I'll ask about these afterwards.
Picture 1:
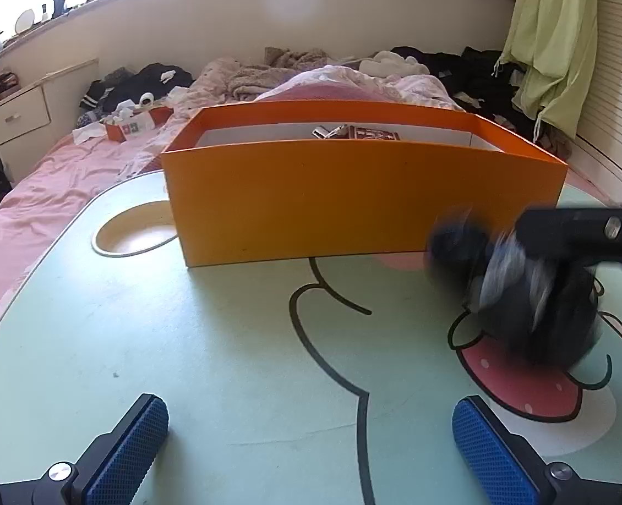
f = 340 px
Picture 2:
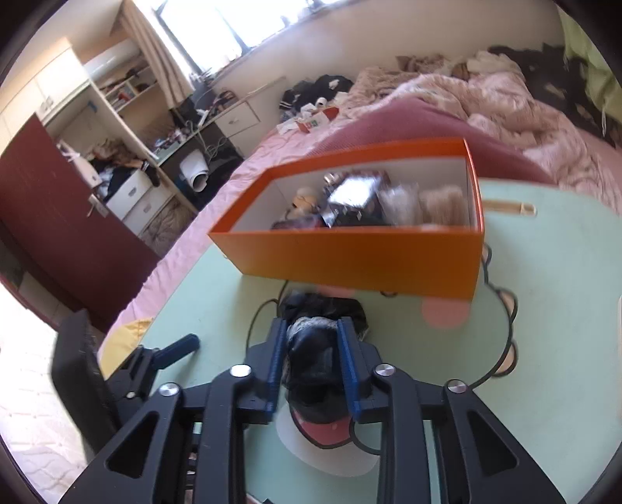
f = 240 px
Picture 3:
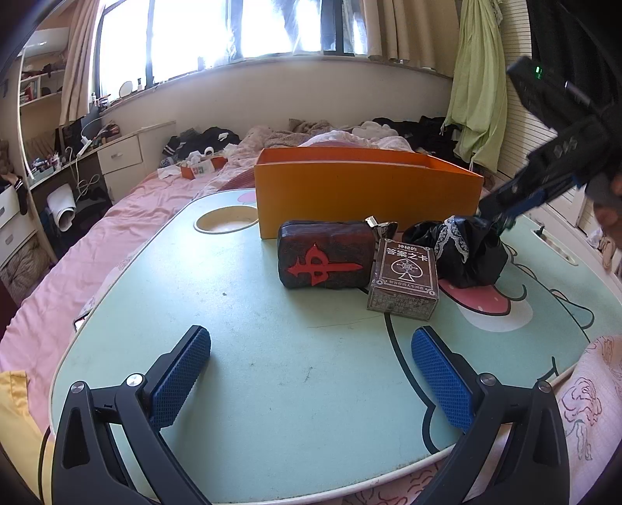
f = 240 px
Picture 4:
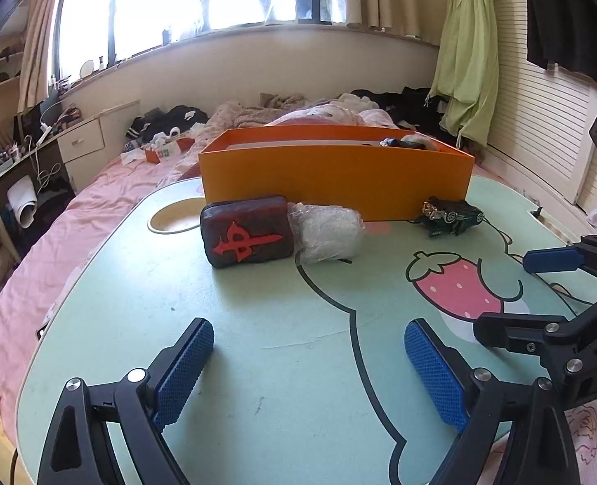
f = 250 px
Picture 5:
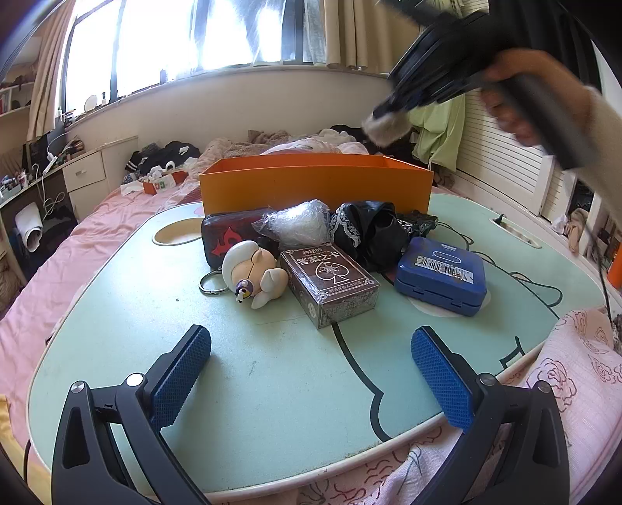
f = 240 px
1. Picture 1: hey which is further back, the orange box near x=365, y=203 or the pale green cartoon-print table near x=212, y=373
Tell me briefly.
The orange box is the farther one.
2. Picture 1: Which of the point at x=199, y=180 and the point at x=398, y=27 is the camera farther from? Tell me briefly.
The point at x=398, y=27 is farther.
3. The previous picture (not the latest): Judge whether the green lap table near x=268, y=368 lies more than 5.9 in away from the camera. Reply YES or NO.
NO
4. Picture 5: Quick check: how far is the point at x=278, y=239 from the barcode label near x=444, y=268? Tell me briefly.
approx 4.7 in
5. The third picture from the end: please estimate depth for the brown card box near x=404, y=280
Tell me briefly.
Estimated at 5.0 in.
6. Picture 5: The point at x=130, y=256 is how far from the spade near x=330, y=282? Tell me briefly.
~8.1 in
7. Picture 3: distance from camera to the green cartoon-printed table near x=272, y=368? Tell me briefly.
Depth: 4.2 in.
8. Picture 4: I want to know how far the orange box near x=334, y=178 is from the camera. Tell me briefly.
Estimated at 7.4 in.
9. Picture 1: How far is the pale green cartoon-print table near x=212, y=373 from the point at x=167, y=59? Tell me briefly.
58.7 in or so.
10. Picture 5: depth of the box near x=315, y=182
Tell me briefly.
7.9 in.
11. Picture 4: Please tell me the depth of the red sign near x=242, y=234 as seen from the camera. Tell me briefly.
I'd estimate 6.1 in.
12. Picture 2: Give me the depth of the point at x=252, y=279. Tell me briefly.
About 10.6 in.
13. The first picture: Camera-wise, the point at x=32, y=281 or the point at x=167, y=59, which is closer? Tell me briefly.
The closer one is the point at x=32, y=281.
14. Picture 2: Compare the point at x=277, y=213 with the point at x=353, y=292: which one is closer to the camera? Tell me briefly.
The point at x=353, y=292.
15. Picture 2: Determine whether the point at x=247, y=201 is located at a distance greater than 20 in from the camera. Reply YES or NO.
NO
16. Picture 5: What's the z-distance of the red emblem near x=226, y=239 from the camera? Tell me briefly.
About 6.6 in.
